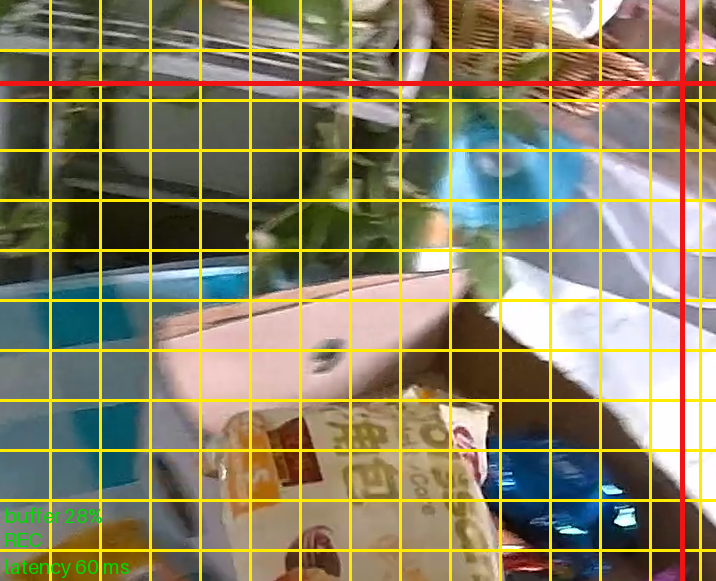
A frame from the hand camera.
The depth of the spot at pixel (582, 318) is fifty-four centimetres.
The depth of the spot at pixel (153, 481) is twenty-nine centimetres.
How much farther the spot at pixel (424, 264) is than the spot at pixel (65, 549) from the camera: twenty-three centimetres.
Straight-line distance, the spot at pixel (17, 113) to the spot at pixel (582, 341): fifty-four centimetres.
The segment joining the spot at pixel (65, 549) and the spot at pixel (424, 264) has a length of thirty centimetres.
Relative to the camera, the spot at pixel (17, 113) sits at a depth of fifty-seven centimetres.
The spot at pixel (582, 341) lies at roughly fifty-five centimetres from the camera.
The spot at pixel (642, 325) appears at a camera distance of fifty-four centimetres.
